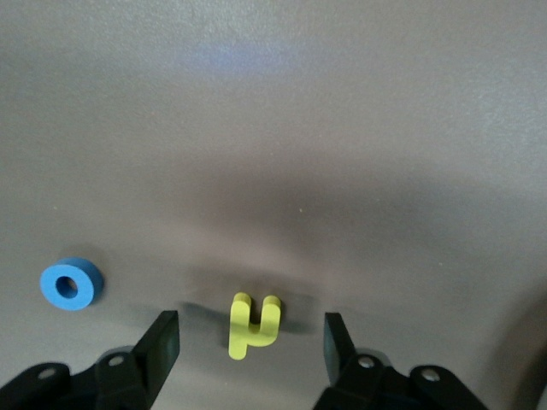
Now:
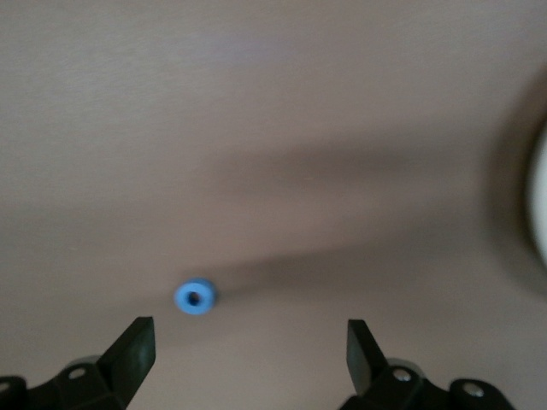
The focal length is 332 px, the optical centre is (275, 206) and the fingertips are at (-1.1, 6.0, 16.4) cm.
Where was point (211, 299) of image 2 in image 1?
[90, 293]
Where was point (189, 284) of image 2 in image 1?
[67, 266]
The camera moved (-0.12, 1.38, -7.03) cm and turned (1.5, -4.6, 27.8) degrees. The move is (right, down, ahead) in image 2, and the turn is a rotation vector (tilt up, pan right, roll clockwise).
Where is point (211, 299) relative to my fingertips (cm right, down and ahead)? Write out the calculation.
In image 1: (90, 293)
Lens distortion: small
Without the rotation = (90, 293) rotated by (-1.5, 4.6, -27.8) degrees = (182, 367)
Shift in y = 367 - 299 = 68 px
Pixels from centre = 367 - 206 = 161 px
Depth = (focal length * move down - pixels from centre * move ahead) / shift = (332 * 1.38 - 161 * (-7.03)) / 68 = (458.16 - (-1131.83)) / 68 = 1589.99 / 68 = 23.4 cm
Right of the camera = (x - centre x) * depth / focal length = (211 - 275) * 23.4 / 332 = -4.5 cm
Down from the camera = (y - centre y) * depth / focal length = (299 - 206) * 23.4 / 332 = 6.6 cm
Offset = (right, down, depth) - fingertips = (-4.5, 6.6, 23.4) - (-1.1, 6.0, 16.4) = (-3.4, 0.6, 7.0) cm
Would closing now pinch that exact spot? no
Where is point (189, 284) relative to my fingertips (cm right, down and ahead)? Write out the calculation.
In image 1: (67, 266)
Lens distortion: small
Without the rotation = (67, 266) rotated by (-1.5, 4.6, -27.8) degrees = (151, 353)
Shift in y = 353 - 284 = 69 px
Pixels from centre = 353 - 206 = 147 px
Depth = (focal length * move down - pixels from centre * move ahead) / shift = (332 * 1.38 - 147 * (-7.03)) / 69 = (458.16 - (-1033.41)) / 69 = 1491.57 / 69 = 21.6 cm
Right of the camera = (x - centre x) * depth / focal length = (189 - 275) * 21.6 / 332 = -5.6 cm
Down from the camera = (y - centre y) * depth / focal length = (284 - 206) * 21.6 / 332 = 5.1 cm
Offset = (right, down, depth) - fingertips = (-5.6, 5.1, 21.6) - (-1.1, 6.0, 16.4) = (-4.5, -0.9, 5.2) cm
Would closing now pinch that exact spot? no
